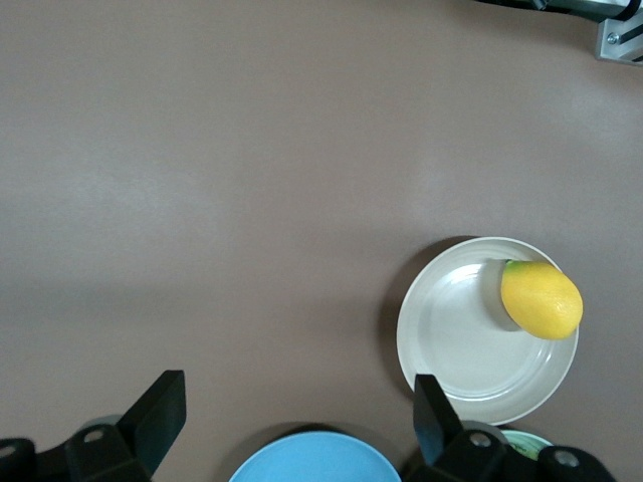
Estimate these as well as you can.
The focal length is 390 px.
Moving straight along its axis, the tool tip reaches the level of the beige plate at x=462, y=340 after 24.3 cm.
Only counting the approach direction, the lemon at x=541, y=298 is forward of the fingertip plane by 20.0 cm.
To face the blue plate at x=316, y=463 head-on, the hand should translate 0.2 cm to the right and 18.5 cm down.
The left/right gap between the gripper fingers and the beige plate at x=462, y=340 measures 15.6 cm to the right.
The fingertips would draw even with the blue plate at x=316, y=463 after a forward move of 22.2 cm.
